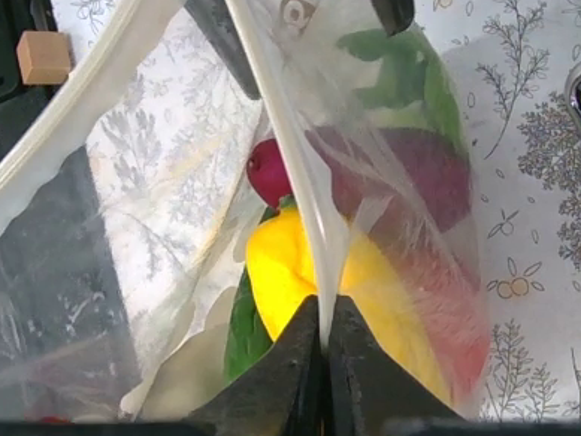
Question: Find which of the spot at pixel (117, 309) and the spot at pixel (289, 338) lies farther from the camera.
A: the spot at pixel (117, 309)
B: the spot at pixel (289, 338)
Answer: A

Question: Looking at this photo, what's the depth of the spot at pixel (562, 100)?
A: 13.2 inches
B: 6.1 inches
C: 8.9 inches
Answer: A

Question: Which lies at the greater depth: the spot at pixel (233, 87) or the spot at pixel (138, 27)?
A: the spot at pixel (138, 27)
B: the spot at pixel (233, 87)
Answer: B

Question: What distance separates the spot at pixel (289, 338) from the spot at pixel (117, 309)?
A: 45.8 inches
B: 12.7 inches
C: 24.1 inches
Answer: B

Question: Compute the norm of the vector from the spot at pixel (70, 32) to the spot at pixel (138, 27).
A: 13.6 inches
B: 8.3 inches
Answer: A

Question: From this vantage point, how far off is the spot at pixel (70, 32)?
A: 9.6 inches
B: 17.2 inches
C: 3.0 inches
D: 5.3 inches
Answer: B

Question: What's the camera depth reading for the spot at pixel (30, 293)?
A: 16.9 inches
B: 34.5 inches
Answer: A

